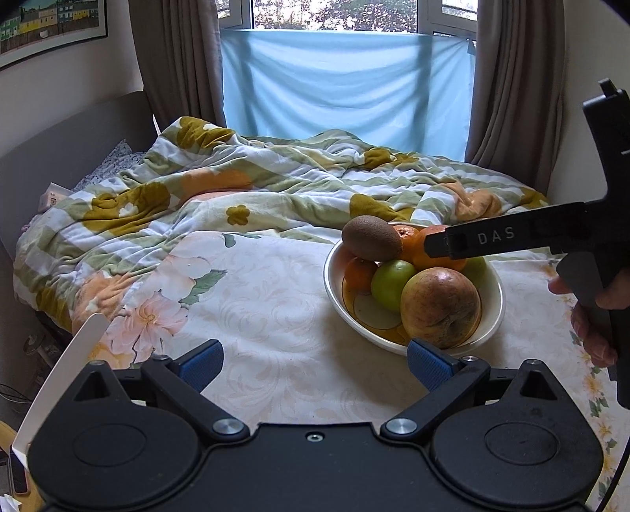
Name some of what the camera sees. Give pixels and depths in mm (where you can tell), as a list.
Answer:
- large orange (443, 262)
- big reddish apple (441, 307): 206 mm
- white bowl (335, 292): 282 mm
- kiwi (370, 238): 274 mm

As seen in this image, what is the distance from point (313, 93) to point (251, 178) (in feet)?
2.484

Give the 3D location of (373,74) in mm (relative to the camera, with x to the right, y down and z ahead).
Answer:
(278, -962, 1149)

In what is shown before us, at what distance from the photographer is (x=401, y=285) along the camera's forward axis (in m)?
0.257

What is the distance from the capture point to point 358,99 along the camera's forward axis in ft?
4.091

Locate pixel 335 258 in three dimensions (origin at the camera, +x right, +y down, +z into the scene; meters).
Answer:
(0.022, -0.018, 0.313)

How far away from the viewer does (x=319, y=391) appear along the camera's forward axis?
0.232 meters

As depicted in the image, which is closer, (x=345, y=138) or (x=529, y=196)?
(x=529, y=196)

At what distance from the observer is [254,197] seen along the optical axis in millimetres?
764

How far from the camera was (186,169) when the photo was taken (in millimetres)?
944

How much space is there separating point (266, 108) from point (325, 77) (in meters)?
0.353

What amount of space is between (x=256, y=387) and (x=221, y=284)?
141 millimetres

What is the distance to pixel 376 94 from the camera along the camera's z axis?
121.1 centimetres

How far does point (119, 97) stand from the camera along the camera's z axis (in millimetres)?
1017

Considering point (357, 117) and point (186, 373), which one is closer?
point (186, 373)

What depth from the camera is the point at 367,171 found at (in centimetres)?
102.9

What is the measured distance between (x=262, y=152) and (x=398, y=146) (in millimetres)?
811

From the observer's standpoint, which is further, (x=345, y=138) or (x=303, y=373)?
(x=345, y=138)
